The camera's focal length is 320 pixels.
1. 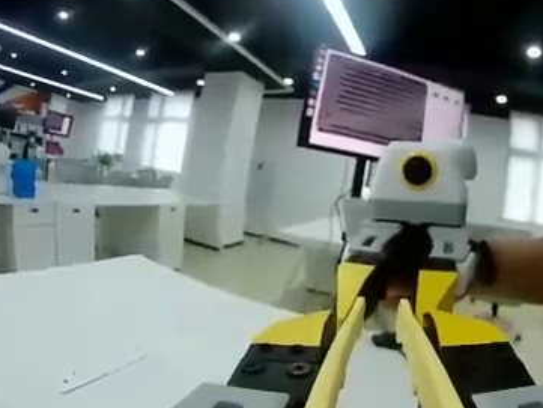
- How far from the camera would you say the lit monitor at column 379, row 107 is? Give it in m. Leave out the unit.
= 0.97
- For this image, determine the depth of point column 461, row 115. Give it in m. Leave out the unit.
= 1.01
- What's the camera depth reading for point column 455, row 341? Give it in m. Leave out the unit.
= 0.07
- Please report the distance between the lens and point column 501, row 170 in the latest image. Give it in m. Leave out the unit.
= 3.74
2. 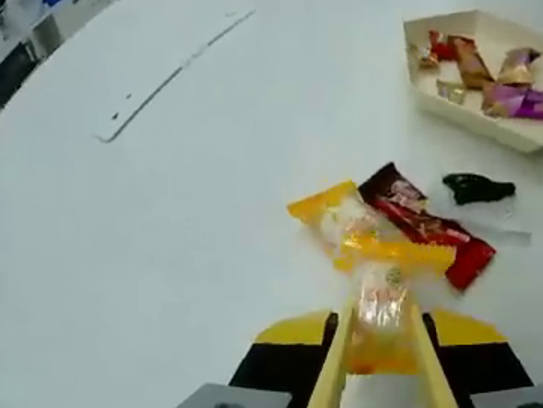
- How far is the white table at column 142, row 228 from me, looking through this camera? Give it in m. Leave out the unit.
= 0.26
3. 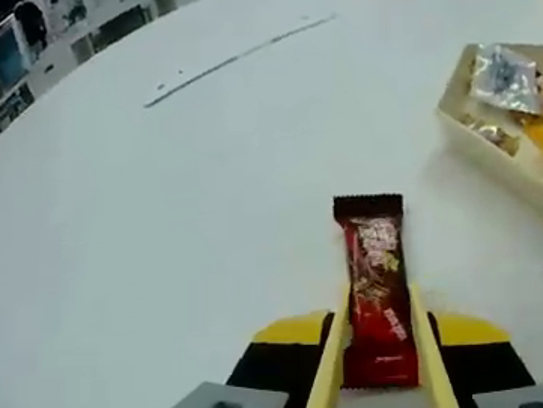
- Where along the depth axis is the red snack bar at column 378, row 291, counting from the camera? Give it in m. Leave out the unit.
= 0.13
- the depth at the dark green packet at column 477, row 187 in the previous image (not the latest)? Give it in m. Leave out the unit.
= 0.18
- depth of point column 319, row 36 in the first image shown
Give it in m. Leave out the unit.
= 3.42
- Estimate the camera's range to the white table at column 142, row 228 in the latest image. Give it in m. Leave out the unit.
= 0.22
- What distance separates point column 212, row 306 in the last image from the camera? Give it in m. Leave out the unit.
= 0.16
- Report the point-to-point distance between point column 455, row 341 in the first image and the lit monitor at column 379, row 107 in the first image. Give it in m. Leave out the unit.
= 1.01
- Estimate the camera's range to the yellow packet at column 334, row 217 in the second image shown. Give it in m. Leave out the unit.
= 0.20
